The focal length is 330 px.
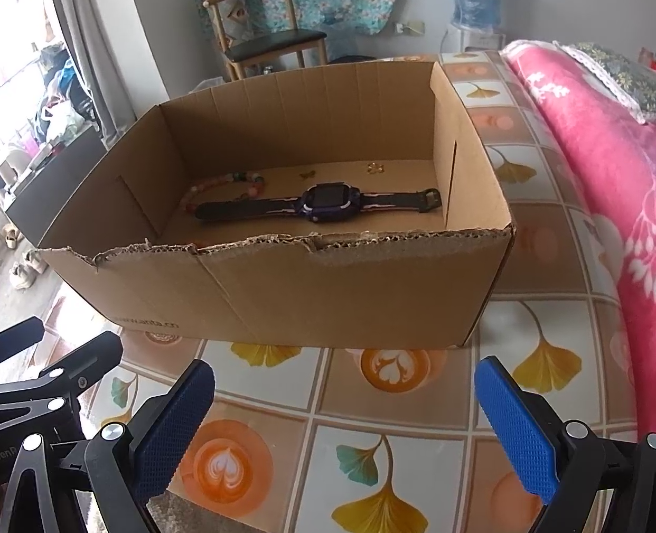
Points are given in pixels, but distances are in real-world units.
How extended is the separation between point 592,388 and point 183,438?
22.1 cm

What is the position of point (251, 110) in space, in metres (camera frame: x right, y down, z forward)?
(-0.078, -0.155, 0.292)

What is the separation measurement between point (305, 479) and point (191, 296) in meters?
0.121

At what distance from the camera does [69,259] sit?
0.154 meters

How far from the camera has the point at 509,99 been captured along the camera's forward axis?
0.352 m

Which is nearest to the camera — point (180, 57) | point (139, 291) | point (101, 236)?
point (139, 291)

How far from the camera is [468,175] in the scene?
169 millimetres

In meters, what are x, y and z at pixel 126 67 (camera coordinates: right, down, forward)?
(-1.009, -0.979, 1.149)

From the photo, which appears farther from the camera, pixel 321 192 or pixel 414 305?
pixel 321 192

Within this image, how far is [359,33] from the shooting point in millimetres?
1405

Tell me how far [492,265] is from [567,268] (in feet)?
0.439

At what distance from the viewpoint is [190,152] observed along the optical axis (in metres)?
0.333

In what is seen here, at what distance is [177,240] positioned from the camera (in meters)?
0.299

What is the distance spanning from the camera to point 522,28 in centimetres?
114.6

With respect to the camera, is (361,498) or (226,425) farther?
(226,425)

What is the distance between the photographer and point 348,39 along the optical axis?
1.392 metres

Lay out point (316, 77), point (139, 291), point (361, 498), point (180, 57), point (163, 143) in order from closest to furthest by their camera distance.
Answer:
1. point (361, 498)
2. point (139, 291)
3. point (316, 77)
4. point (163, 143)
5. point (180, 57)

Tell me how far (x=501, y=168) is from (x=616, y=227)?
137 millimetres

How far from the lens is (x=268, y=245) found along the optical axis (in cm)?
12.5

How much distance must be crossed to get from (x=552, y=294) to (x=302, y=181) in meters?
0.247

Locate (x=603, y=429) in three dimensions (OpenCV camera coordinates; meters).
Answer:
(0.168, 0.100, 0.125)

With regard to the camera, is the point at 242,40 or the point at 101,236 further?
the point at 242,40

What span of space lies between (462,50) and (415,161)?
1.445 metres
